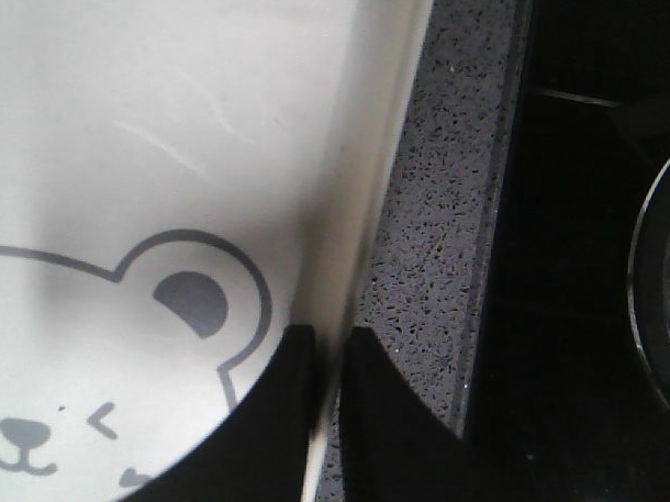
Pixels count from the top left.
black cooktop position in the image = [594, 205]
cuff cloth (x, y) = No cuff cloth in this image
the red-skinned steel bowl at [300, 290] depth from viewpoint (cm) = Red-skinned steel bowl not visible
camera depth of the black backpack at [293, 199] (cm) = Not in this picture
